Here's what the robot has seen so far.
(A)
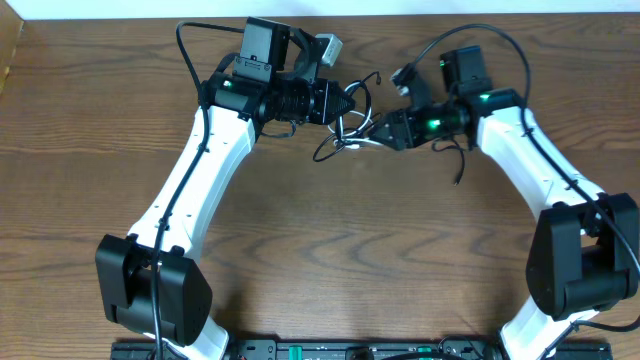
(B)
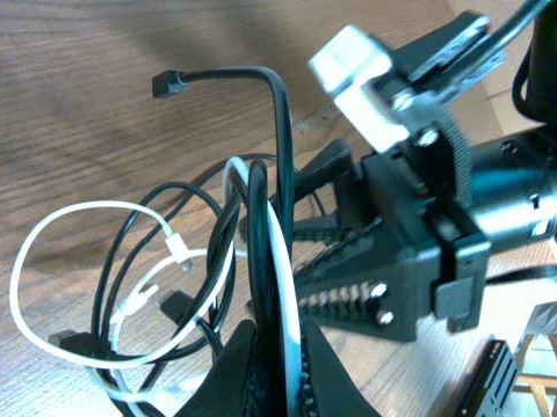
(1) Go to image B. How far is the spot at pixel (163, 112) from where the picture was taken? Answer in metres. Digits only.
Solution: 0.336
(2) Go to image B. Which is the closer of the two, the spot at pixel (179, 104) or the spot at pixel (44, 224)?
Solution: spot at pixel (44, 224)
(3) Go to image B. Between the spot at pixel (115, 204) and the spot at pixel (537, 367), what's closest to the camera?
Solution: spot at pixel (115, 204)
